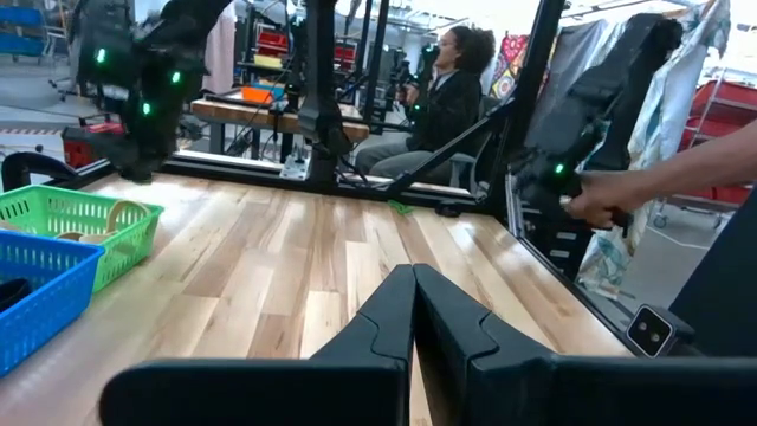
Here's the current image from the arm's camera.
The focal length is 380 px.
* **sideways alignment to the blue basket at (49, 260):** Left 11.8in.
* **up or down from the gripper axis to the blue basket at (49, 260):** Down.
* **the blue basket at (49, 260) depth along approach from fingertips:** 7.8in.
